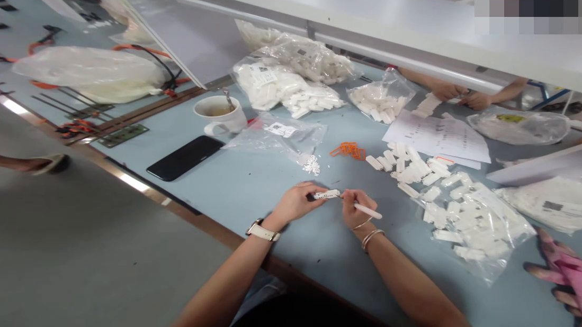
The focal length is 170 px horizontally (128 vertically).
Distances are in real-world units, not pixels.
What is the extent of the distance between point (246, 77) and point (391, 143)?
1.663ft

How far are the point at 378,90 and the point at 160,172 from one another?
2.309ft

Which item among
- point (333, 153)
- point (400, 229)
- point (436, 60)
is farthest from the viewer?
point (333, 153)

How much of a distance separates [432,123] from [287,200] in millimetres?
566

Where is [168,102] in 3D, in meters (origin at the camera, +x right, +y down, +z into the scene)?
(-0.389, -0.275, 0.691)

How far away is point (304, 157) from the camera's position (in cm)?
46.7

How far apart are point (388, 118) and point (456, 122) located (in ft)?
0.778

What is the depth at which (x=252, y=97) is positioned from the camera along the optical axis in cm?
56.3

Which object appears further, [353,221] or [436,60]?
[353,221]

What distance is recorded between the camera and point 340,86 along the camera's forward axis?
632 millimetres

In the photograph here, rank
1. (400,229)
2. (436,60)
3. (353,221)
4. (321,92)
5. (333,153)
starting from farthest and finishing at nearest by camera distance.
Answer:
(321,92) → (333,153) → (400,229) → (353,221) → (436,60)

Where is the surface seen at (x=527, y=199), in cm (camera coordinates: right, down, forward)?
(53.5, 11.8, 25.3)

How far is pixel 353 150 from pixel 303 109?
0.241 metres

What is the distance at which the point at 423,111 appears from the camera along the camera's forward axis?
47.0cm

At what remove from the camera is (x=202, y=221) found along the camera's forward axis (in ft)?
1.457

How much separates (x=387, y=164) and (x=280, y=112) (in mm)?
414

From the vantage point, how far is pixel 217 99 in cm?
49.9

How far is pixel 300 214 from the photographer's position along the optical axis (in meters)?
0.355

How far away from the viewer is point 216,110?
52.0 centimetres

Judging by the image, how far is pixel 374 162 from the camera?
0.411 metres

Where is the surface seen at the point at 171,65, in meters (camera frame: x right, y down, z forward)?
(-0.417, -0.477, 0.737)

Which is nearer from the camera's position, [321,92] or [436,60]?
[436,60]

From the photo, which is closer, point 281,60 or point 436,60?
point 436,60
